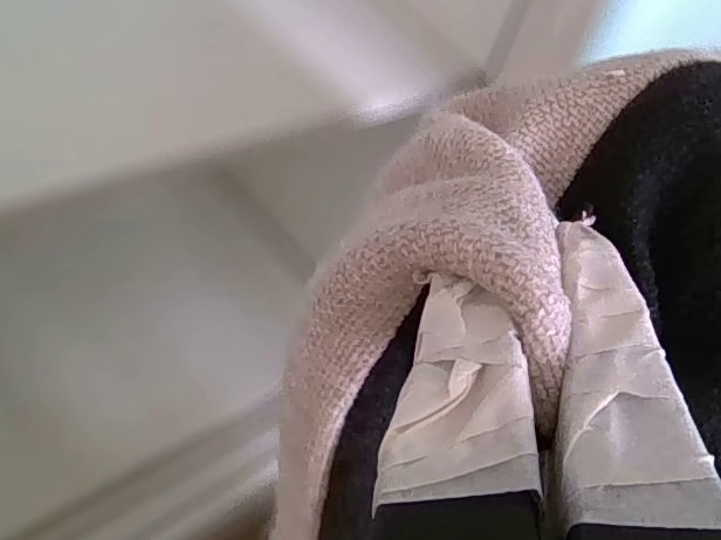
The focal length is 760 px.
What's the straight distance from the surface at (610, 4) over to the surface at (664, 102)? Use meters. 0.554 meters
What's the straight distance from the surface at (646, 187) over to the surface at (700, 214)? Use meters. 0.016 meters
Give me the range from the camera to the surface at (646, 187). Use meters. 0.154 meters
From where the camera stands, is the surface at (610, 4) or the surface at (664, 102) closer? The surface at (664, 102)
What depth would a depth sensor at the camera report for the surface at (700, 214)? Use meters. 0.159 meters
